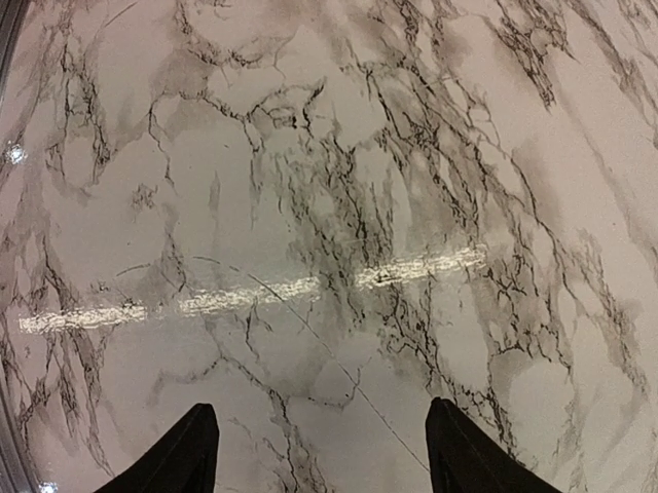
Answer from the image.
The distance between the lens and the surface at x=255, y=260 is 0.167 m.
In camera coordinates, the surface at x=223, y=339 has a depth of 0.164 m.
The image puts the surface at x=505, y=202 at a depth of 0.165 m.
As the crow flies, the surface at x=418, y=197 to the surface at x=377, y=375 is 0.088 m.
The depth at the surface at x=608, y=67 is 0.171 m.
The depth of the surface at x=418, y=197 is 0.167 m.
